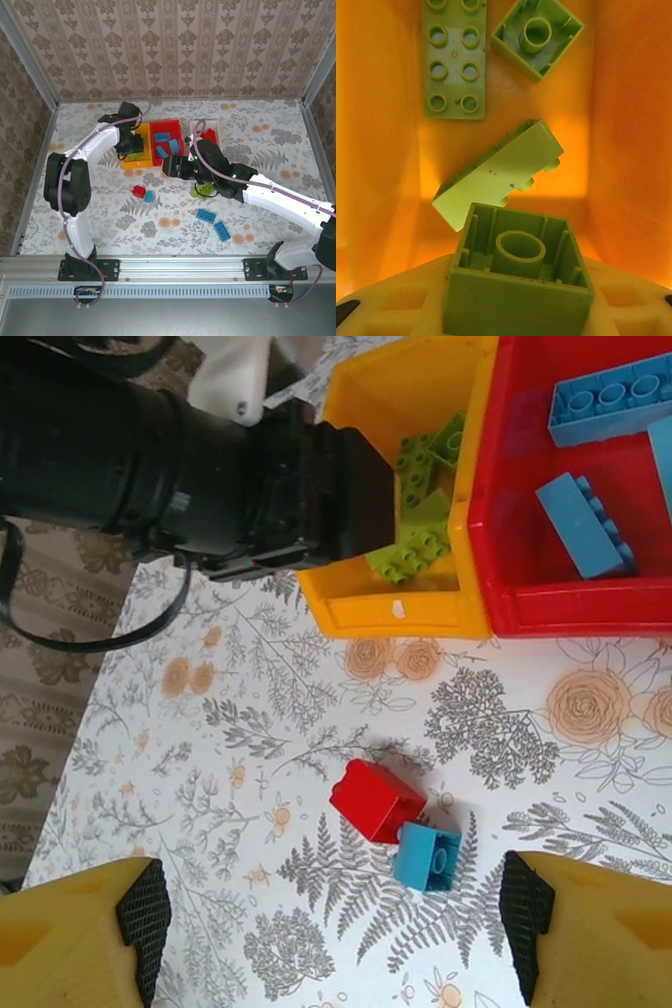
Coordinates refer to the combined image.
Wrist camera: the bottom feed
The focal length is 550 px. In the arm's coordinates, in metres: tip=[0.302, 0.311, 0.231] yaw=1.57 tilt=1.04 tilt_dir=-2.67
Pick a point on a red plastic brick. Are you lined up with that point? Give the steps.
Red plastic brick: at (375, 799)
Spot straight below the gripper: (622, 901)
Gap right in the image ≈ -0.108 m
Gap up in the image ≈ 0.057 m
Image right, in the arm's axes = (cos(yaw), sin(yaw)) = (cos(1.57), sin(1.57)) = (0.001, 1.000)
Image up, in the arm's axes = (-sin(yaw), cos(yaw)) = (-1.000, 0.001)
Move = gap right * image right + gap up * image up = -0.108 * (0.001, 1.000) + 0.057 * (-1.000, 0.001) = (-0.057, -0.108) m
New position = tip + move = (0.302, 0.311) + (-0.057, -0.108) = (0.245, 0.203) m
Length of the move = sqrt((-0.057)^2 + (-0.108)^2) = 0.122 m
Lined up (within 0.02 m)? 0.122 >= 0.02, so no
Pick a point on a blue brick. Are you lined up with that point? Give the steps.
Blue brick: at (426, 857)
Spot straight below the gripper: (622, 901)
Gap right in the image ≈ -0.081 m
Gap up in the image ≈ 0.024 m
Image right, in the arm's axes = (cos(yaw), sin(yaw)) = (cos(1.57), sin(1.57)) = (0.001, 1.000)
Image up, in the arm's axes = (-sin(yaw), cos(yaw)) = (-1.000, 0.001)
Move = gap right * image right + gap up * image up = -0.081 * (0.001, 1.000) + 0.024 * (-1.000, 0.001) = (-0.024, -0.081) m
New position = tip + move = (0.302, 0.311) + (-0.024, -0.081) = (0.278, 0.230) m
Length of the move = sqrt((-0.024)^2 + (-0.081)^2) = 0.084 m
Lined up (within 0.02 m)? 0.084 >= 0.02, so no
